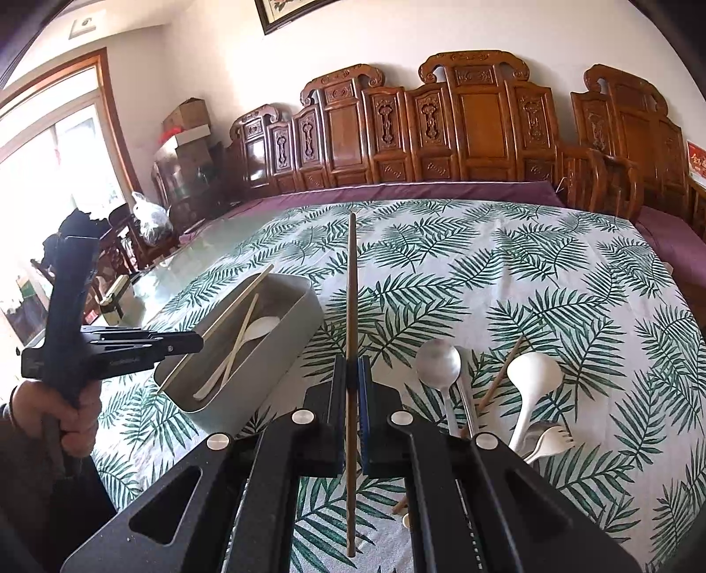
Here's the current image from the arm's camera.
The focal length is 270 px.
I want to know how far the spot at pixel (336, 420) is from the camera. Report lengths in cm. Tell me briefly.
8.2 cm or so.
distance camera the spot at pixel (416, 178)
Report lengths in cm. Answer in a sentence.
The camera is 116.1 cm from the spot at pixel (416, 178).
Okay, how far behind the spot at pixel (414, 278) does the spot at pixel (140, 312) sit in cm? Tell me briefly.
14.8 cm more distance.
Which one is closer to the lens, the spot at pixel (138, 428) or the spot at pixel (204, 176), in this image? Answer in a sentence.
Pretty sure it's the spot at pixel (138, 428).
Estimate the real-world distance between the spot at pixel (140, 312) and the spot at pixel (414, 278). Report lengths in cm. Tell me briefly.
Just about 61.1 cm.
Find the distance between the spot at pixel (204, 176) and the spot at pixel (138, 428). Report lengths in cm. Tell me briefly.
Close to 180.8 cm.
